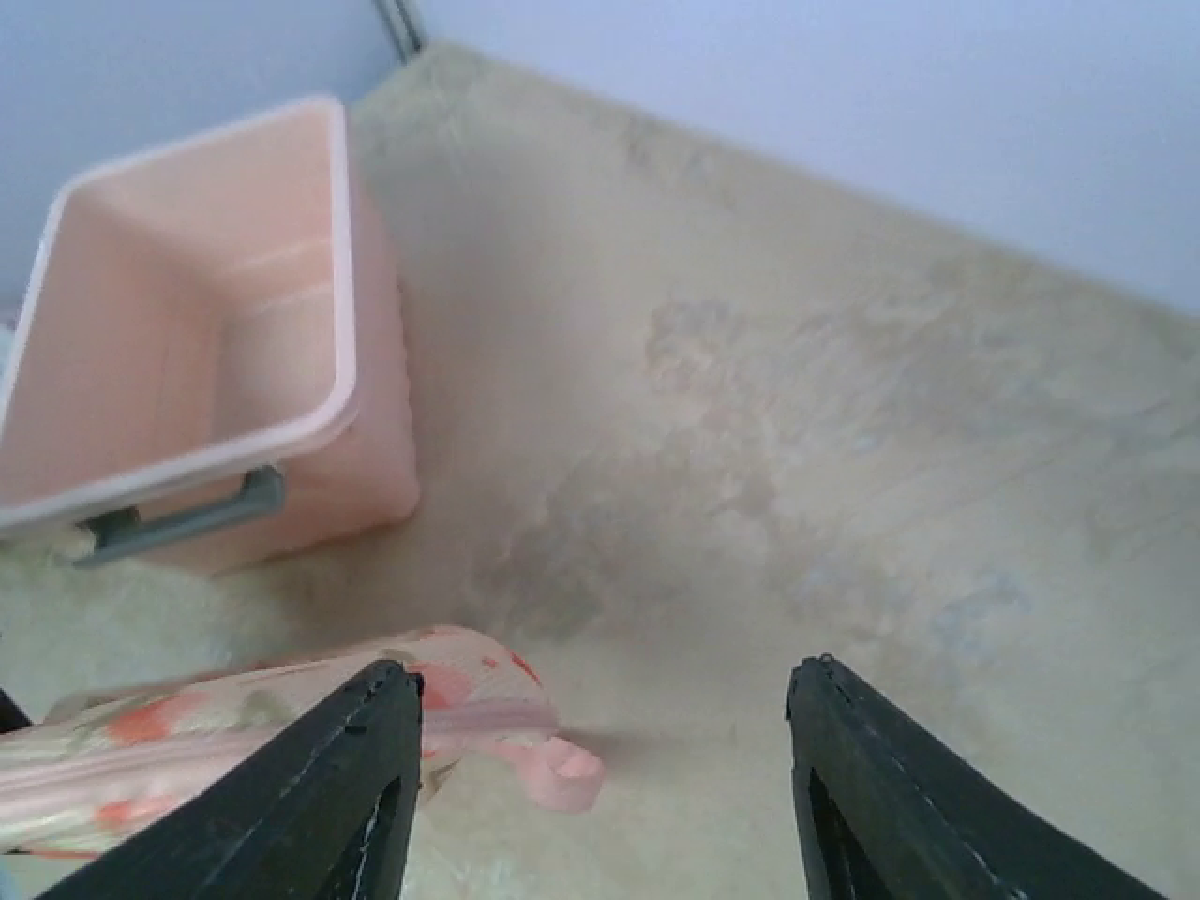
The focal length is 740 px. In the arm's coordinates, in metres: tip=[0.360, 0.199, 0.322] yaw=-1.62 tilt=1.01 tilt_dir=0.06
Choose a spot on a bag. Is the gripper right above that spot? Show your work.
Bag: at (115, 760)
Where the gripper would land: (714, 838)
Gap right in the image ≈ -0.123 m
Gap up in the image ≈ 0.002 m
Image right, in the arm's axes = (cos(yaw), sin(yaw)) = (cos(-1.62), sin(-1.62)) = (-0.049, -0.999)
Image up, in the arm's axes = (-sin(yaw), cos(yaw)) = (0.999, -0.049)
Move = gap right · image right + gap up · image up = -0.123 · (-0.049, -0.999) + 0.002 · (0.999, -0.049) = (0.008, 0.123) m
Target = tip + move = (0.360, 0.199) + (0.008, 0.123) = (0.368, 0.322) m
Length of the move = √(0.008² + 0.123²) = 0.123 m
Lined up (within 0.02 m)? 0.123 ≥ 0.02, so no
